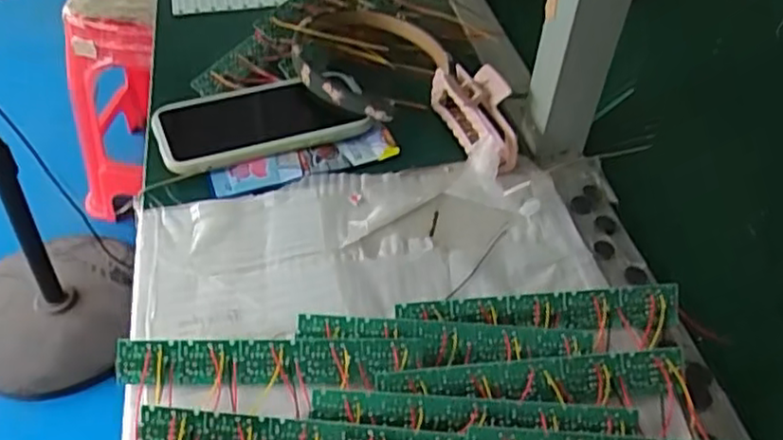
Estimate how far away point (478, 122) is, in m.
0.517
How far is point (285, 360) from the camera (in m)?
0.392
